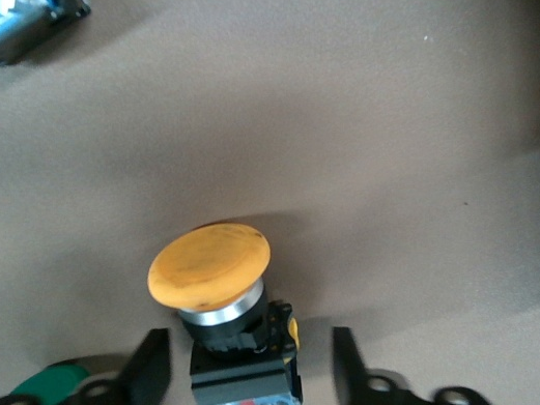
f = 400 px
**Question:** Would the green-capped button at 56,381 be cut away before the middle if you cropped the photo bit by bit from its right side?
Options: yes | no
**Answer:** no

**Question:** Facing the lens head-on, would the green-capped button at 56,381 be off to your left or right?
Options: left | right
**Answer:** right

